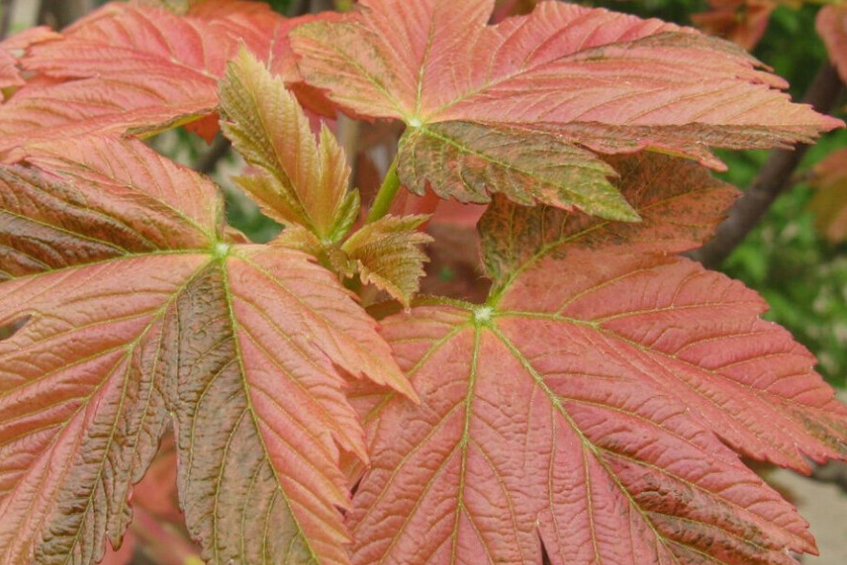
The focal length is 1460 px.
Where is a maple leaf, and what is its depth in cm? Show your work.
Location: (543, 86)
Opposite edges: (294, 48), (838, 125)
Apparent size = √((838 − 294)² + (125 − 48)²) = 549 px
Real size ≈ 11.8 cm
Distance from the camera = focal length × real size / apparent size = 1460 × 11.8 / 549 = 31.4 cm
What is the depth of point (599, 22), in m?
0.32
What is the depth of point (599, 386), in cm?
30.0
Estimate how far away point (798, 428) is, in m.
0.30
